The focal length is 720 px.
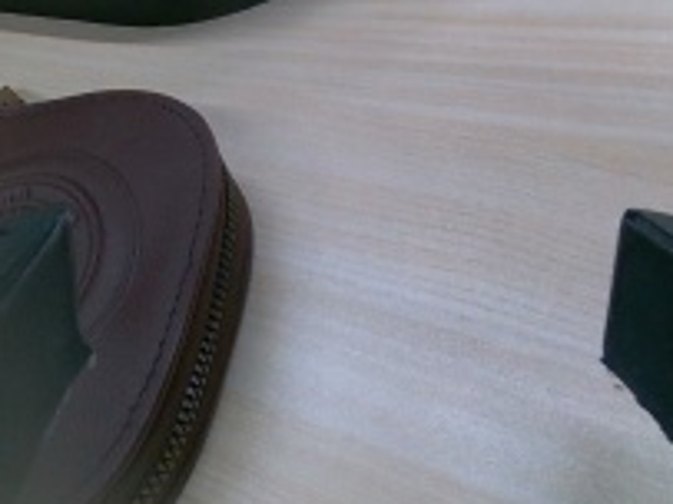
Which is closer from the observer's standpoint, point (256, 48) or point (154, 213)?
point (154, 213)

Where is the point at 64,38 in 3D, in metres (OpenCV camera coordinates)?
(-0.090, -0.071, 0.227)

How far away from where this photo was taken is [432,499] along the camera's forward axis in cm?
13.9

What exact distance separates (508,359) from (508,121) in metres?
0.06

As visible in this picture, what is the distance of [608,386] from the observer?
5.58 inches

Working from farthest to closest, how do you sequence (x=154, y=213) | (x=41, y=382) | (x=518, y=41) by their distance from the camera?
(x=518, y=41) → (x=154, y=213) → (x=41, y=382)

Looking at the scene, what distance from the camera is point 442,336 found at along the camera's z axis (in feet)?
0.50

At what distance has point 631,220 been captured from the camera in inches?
3.76

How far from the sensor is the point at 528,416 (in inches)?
5.60

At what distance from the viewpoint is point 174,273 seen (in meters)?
0.14

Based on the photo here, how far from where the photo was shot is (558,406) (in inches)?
5.59

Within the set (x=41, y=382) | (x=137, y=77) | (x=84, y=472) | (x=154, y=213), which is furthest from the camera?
(x=137, y=77)

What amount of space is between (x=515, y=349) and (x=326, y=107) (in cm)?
8.0

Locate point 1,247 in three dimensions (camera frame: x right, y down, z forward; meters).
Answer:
(-0.040, -0.001, 0.082)

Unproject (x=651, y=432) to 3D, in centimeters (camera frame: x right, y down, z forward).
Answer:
(5.6, 3.2, 13.7)

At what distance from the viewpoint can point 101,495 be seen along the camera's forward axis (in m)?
0.13

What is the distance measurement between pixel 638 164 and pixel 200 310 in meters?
0.10

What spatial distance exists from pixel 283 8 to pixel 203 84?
1.34 inches

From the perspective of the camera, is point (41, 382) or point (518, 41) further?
point (518, 41)

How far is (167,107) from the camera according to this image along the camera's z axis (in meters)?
0.17

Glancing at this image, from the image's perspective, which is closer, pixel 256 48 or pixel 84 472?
pixel 84 472

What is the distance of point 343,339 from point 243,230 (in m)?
0.03

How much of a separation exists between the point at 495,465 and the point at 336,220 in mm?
64
